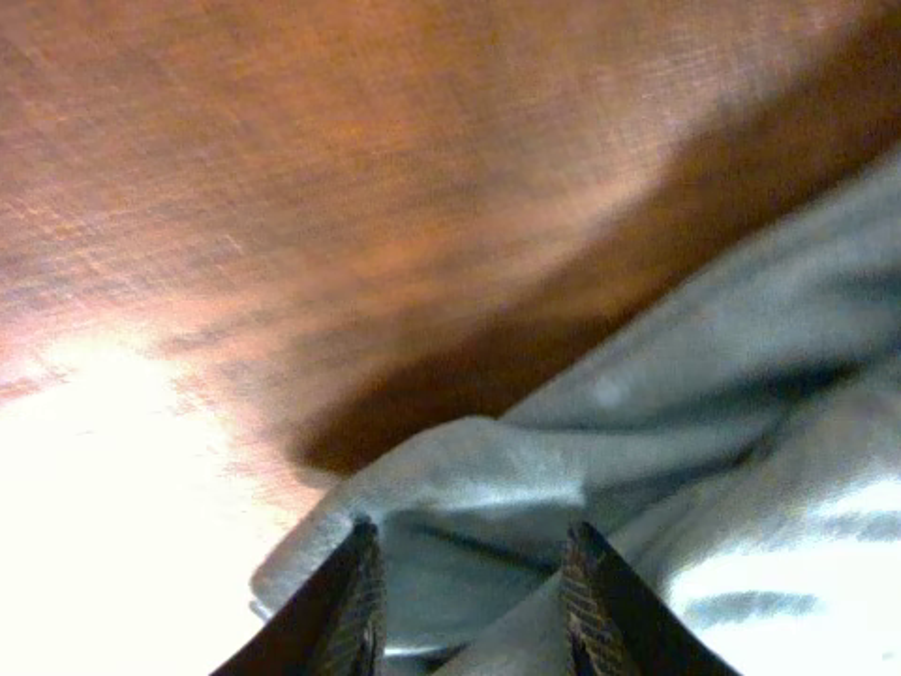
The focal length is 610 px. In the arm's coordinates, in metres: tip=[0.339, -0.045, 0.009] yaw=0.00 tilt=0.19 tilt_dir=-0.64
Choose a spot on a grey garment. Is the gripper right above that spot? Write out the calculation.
Grey garment: pixel (900, 318)
Spot straight below the gripper: (466, 518)
Offset right in the picture ~ 0.075 m
Offset up in the picture ~ 0.029 m
Picture right, in the arm's axes = (cos(yaw), sin(yaw)) = (cos(0.00), sin(0.00)) = (1.000, 0.000)
Picture up, in the arm's axes = (-sin(yaw), cos(yaw)) = (0.000, 1.000)
Move = offset right * picture right + offset up * picture up = 0.075 * (1.000, 0.000) + 0.029 * (0.000, 1.000) = (0.075, 0.029) m
New position = tip + move = (0.339, -0.045) + (0.075, 0.029) = (0.414, -0.016) m
Length of the move = sqrt(0.075**2 + 0.029**2) = 0.080 m
Lined up (within 0.02 m)? 0.080 >= 0.02, so no
